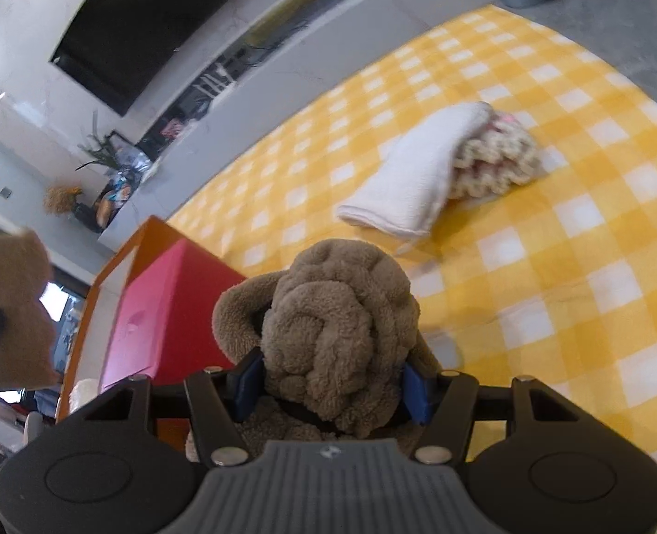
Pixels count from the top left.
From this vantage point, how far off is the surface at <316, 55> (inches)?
roughly 55.3 in
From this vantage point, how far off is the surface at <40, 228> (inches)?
roughly 80.5 in
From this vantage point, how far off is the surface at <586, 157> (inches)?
roughly 7.6 in
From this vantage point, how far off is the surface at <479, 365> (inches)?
roughly 7.3 in
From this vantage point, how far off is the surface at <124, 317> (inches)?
roughly 10.0 in
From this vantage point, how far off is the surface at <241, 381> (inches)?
roughly 3.7 in
